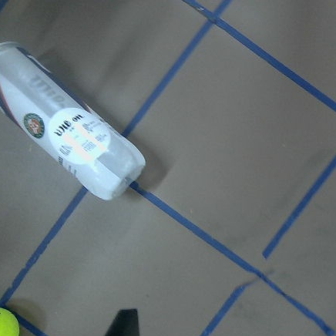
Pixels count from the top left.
Gripper needs to go left or right to reach the can at <60, 131>?
1) right 2) left
=> 2) left
What's the along-axis gap between the gripper tips and the can at <60, 131>?
1) 244 millimetres 2) 117 millimetres 3) 508 millimetres 4) 56 millimetres
=> 1) 244 millimetres
